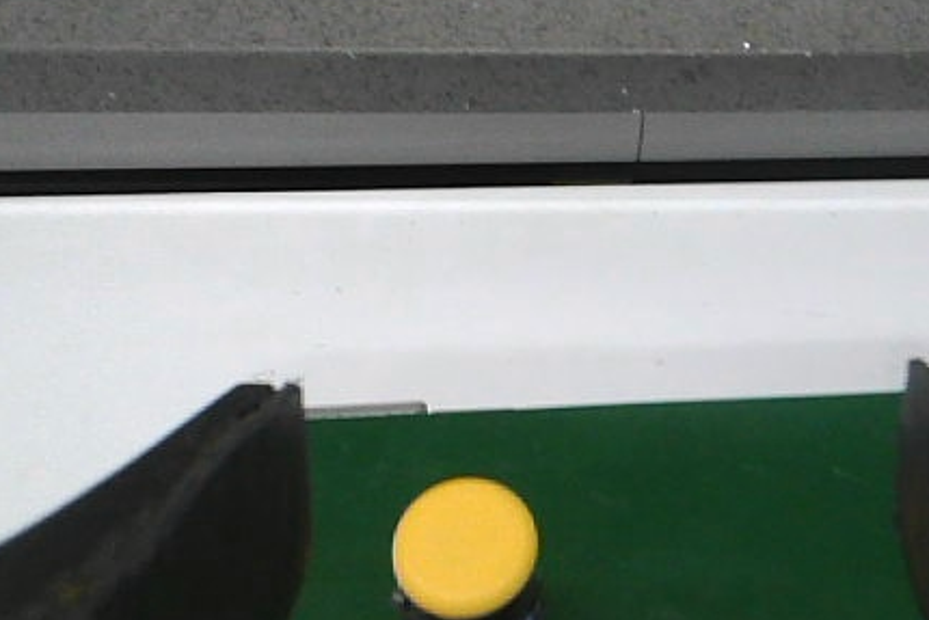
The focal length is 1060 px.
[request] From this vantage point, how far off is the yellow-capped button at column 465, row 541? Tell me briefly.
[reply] Maybe 28.0 centimetres.
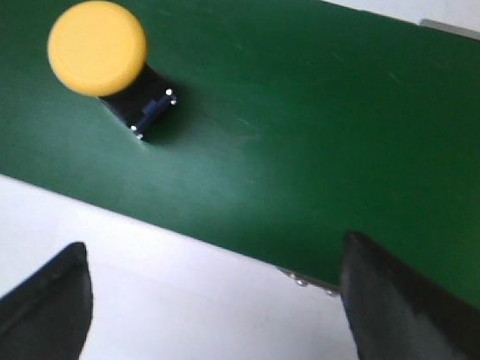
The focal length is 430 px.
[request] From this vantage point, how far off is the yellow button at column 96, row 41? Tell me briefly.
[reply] Maybe 15.7 centimetres.
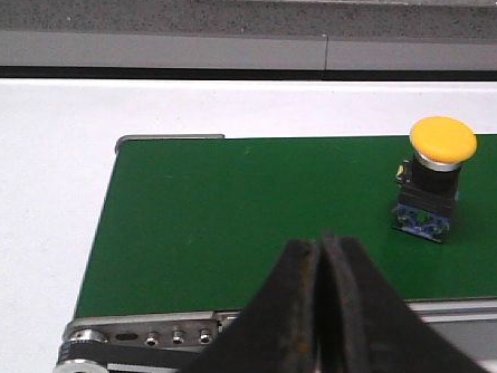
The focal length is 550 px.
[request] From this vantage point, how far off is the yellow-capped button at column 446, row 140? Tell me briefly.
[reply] Maybe 31.7 centimetres.
